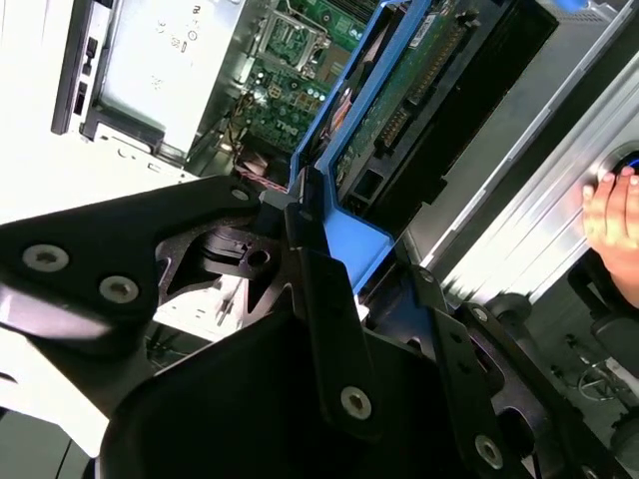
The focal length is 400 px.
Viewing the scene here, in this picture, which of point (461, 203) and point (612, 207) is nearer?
point (461, 203)

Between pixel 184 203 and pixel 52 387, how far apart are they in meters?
0.046

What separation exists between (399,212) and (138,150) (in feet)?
0.840

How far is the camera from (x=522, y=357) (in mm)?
110

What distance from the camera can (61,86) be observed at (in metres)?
0.290

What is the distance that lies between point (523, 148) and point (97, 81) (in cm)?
33.3

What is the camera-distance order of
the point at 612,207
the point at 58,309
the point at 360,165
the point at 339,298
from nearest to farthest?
the point at 58,309
the point at 339,298
the point at 360,165
the point at 612,207

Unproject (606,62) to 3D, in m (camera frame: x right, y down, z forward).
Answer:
(0.204, -0.124, 0.277)

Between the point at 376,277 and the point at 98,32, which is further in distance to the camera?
the point at 98,32

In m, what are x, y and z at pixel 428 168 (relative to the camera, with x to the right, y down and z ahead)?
(0.036, -0.023, 0.129)

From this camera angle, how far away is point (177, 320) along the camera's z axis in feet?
2.097

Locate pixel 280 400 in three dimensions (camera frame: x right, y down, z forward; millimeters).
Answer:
(-7, 28, 68)

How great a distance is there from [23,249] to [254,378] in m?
0.045

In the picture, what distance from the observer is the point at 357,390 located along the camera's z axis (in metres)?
0.069

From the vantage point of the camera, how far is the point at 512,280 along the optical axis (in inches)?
23.11

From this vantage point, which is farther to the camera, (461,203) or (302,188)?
(461,203)

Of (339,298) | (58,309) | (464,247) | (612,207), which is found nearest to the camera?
(58,309)

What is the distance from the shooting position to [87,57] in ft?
0.931

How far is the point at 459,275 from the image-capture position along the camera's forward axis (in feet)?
1.918

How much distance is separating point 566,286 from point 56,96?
69.23 inches

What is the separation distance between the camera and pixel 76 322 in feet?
0.207

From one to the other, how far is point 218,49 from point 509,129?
0.252 metres

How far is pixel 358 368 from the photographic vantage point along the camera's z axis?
73 millimetres
